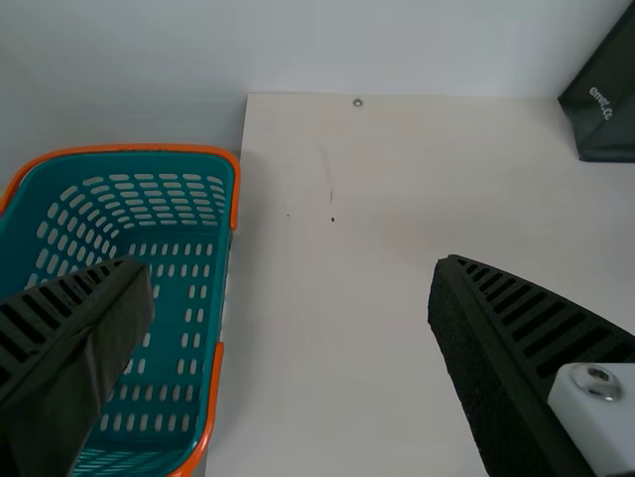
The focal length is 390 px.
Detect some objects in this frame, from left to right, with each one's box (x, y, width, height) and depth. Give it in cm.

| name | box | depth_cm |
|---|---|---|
| teal plastic basket | [0, 144, 240, 332] | 59.5 |
| black bag | [559, 3, 76, 159] | 51.5 |

